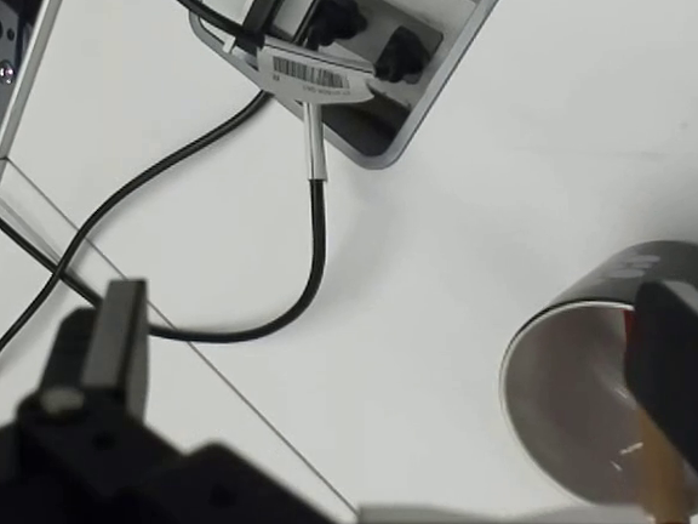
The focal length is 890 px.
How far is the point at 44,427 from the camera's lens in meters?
0.107

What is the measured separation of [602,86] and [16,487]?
0.355m

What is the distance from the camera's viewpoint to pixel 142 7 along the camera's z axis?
543mm

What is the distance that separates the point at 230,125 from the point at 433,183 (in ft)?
0.428

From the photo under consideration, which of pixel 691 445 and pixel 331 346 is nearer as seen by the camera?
pixel 691 445

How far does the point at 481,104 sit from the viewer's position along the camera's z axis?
0.440 meters

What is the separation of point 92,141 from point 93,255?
84 mm

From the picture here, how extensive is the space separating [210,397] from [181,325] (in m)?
0.052

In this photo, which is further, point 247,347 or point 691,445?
point 247,347

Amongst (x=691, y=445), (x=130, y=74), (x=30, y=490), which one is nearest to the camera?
(x=30, y=490)

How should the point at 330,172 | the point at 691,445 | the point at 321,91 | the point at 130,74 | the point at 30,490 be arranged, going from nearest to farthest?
1. the point at 30,490
2. the point at 691,445
3. the point at 321,91
4. the point at 330,172
5. the point at 130,74

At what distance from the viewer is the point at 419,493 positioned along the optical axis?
0.515m

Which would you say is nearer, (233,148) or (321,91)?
(321,91)

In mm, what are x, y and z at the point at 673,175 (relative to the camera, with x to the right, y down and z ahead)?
(137, -38, 404)

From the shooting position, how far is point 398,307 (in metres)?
0.493

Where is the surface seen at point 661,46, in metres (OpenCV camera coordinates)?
(0.130, -0.092, 0.395)

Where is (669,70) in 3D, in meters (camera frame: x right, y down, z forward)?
(0.134, -0.081, 0.396)

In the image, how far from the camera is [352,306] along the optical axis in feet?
1.676

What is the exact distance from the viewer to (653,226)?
41.3 centimetres

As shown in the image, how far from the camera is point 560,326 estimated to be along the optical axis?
0.364 m

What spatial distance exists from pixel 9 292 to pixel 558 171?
0.459 m

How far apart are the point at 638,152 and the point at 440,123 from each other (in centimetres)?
9.4

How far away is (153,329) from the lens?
0.602m
